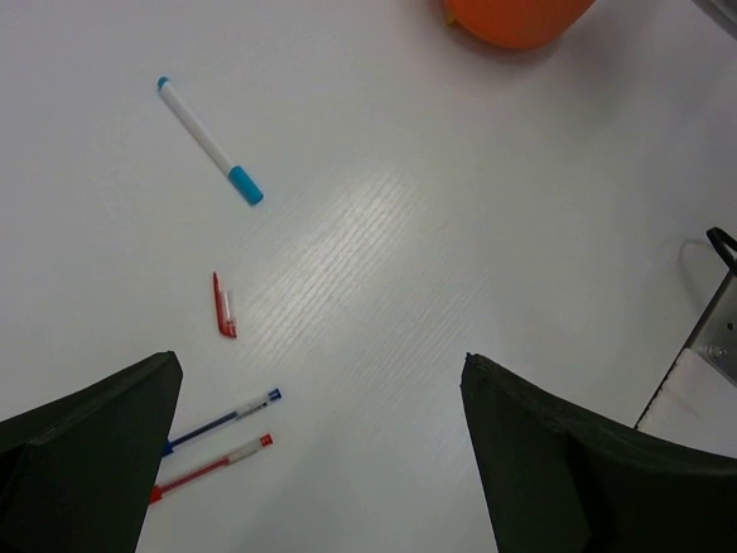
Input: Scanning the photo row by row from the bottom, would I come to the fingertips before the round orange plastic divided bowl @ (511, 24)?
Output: Yes.
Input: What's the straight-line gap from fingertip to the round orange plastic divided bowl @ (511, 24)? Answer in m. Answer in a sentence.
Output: The gap from the gripper tips to the round orange plastic divided bowl @ (511, 24) is around 0.390 m.
